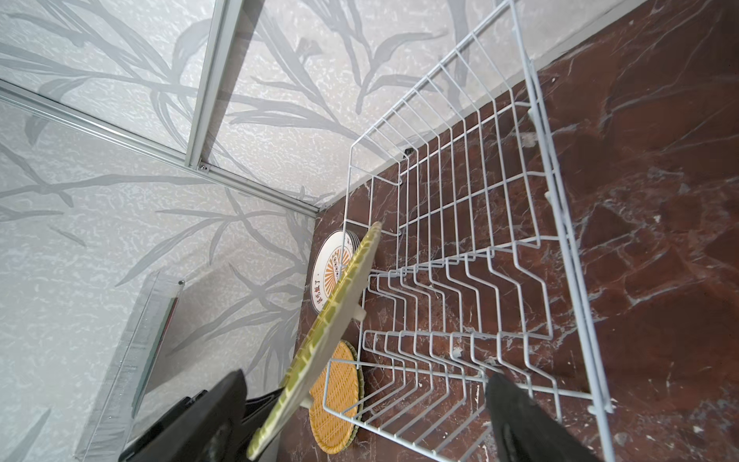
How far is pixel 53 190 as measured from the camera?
1.921 feet

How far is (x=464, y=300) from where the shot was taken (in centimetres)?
38.2

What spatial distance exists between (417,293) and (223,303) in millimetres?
588

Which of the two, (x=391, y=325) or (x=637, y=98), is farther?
(x=391, y=325)

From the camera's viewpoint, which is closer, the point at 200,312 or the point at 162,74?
the point at 162,74

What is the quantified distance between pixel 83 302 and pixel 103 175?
11.32 inches

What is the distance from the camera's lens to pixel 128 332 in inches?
23.73

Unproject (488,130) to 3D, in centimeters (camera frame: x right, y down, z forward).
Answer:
(19.2, -15.2, 43.4)

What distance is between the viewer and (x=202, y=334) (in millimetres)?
702

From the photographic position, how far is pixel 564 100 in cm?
35.0

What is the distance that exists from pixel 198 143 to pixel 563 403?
802mm

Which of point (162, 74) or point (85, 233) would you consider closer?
point (162, 74)

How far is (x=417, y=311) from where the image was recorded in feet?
1.44

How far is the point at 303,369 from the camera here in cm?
13.0

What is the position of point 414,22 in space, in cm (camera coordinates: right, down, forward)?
(6.7, -28.7, 39.4)

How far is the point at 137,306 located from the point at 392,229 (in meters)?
0.64

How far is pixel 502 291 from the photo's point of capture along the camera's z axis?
34.3cm
